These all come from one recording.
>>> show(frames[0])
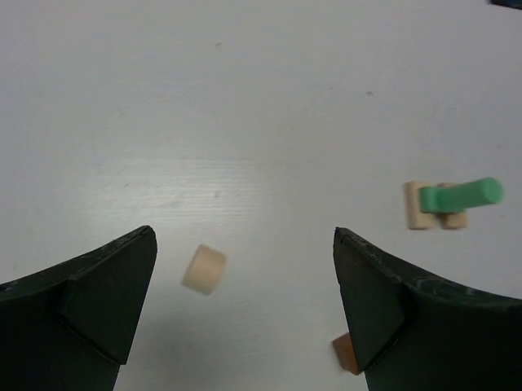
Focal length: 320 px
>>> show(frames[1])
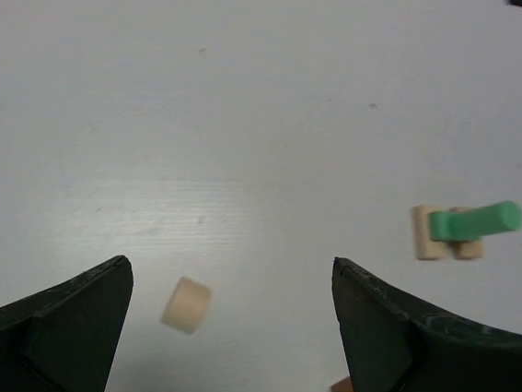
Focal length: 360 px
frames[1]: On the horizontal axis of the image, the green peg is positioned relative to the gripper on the right.
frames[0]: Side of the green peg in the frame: right.
